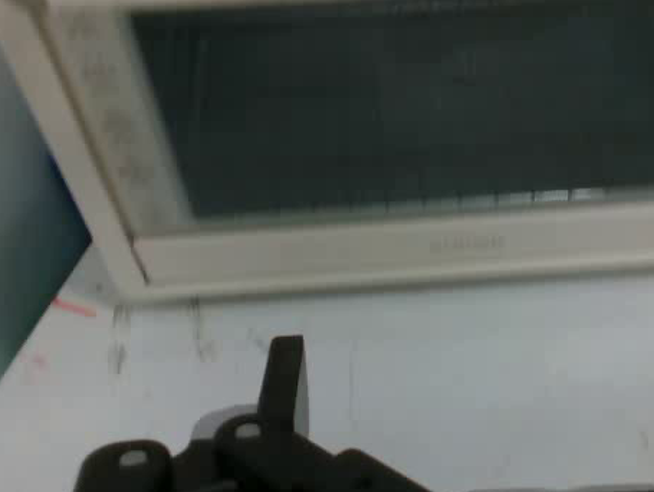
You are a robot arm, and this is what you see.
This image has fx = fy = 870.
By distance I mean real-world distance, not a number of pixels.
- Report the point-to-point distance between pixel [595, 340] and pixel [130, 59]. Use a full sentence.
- Taking depth into account, pixel [595, 340] and pixel [130, 59] are 307 mm apart.
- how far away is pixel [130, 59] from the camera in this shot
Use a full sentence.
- Relative to the camera, pixel [130, 59] sits at a depth of 408 mm.
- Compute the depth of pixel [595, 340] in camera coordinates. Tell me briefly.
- Pixel [595, 340] is at a depth of 513 mm.
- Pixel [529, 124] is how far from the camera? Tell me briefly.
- Pixel [529, 124] sits 462 mm from the camera.
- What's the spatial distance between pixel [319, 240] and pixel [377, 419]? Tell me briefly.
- Pixel [319, 240] and pixel [377, 419] sit about 110 mm from each other.
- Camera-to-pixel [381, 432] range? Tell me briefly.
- The scene depth at pixel [381, 432] is 485 mm.
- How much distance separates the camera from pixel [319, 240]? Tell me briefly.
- The camera sees pixel [319, 240] at a depth of 520 mm.
